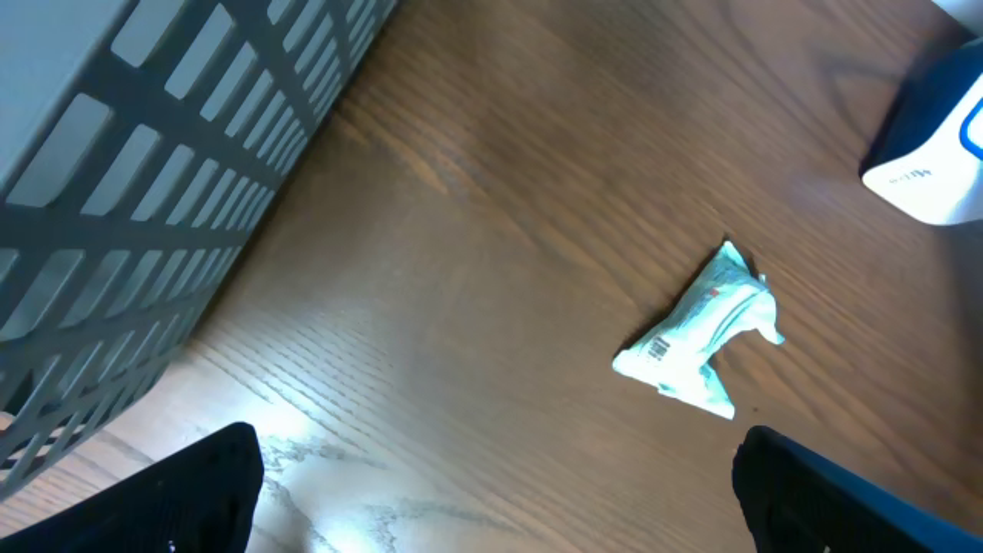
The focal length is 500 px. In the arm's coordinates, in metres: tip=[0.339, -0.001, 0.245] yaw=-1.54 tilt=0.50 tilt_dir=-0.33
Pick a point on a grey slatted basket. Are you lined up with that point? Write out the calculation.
Grey slatted basket: pixel (155, 160)
Spot straight below the gripper: (424, 328)
Gap right in the image ≈ -0.087 m
Gap up in the image ≈ 0.068 m
Image right, in the arm's axes = (cos(yaw), sin(yaw)) = (cos(-1.54), sin(-1.54)) = (0.031, -1.000)
Image up, in the arm's axes = (-sin(yaw), cos(yaw)) = (1.000, 0.031)
Move = gap right × image right + gap up × image up = -0.087 × (0.031, -1.000) + 0.068 × (1.000, 0.031) = (0.065, 0.089) m
Target = tip + move = (0.339, -0.001) + (0.065, 0.089) = (0.404, 0.088) m
Distance to move = √(0.065² + 0.089²) = 0.110 m
Lined up (within 0.02 m)? 0.110 ≥ 0.02, so no
